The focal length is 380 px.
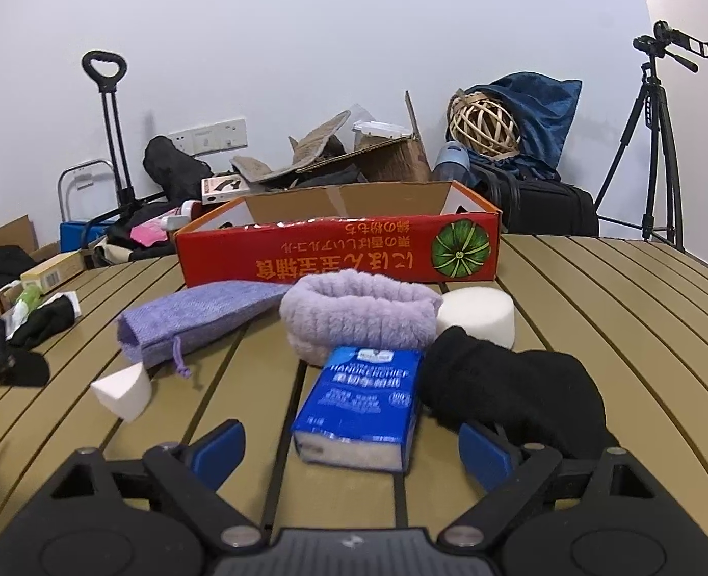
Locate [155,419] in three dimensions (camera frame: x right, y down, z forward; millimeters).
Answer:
(-128, 80, 208)

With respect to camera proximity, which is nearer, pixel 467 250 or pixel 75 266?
pixel 467 250

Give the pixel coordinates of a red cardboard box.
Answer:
(338, 261)

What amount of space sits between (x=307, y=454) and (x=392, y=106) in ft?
3.424

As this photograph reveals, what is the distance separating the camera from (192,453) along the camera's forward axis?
0.302 ft

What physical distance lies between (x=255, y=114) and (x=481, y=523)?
45.75 inches

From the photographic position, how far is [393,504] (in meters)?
0.146

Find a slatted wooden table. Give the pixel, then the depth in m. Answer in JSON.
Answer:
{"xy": [608, 325], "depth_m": 0.273}

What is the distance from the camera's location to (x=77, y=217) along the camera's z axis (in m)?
1.124

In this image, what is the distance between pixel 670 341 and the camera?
239mm

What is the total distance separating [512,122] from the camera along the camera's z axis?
835 mm

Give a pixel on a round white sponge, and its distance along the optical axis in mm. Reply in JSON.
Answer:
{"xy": [476, 312], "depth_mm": 234}

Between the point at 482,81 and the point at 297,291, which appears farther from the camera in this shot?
the point at 482,81

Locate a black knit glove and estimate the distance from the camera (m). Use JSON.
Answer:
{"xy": [512, 394], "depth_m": 0.159}

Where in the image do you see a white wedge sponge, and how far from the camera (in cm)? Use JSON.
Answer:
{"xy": [122, 391], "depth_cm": 20.4}

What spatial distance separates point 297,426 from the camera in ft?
0.537

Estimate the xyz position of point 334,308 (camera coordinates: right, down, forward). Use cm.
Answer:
(-1.1, 1.2, 21.9)

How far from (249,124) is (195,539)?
1.161 m

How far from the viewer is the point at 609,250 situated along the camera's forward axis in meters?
0.466

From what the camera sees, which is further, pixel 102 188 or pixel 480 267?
pixel 102 188

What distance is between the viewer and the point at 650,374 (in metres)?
0.205

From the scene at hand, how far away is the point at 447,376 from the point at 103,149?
1357 millimetres

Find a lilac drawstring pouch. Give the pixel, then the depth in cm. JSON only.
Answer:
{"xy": [195, 320], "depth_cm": 26.1}
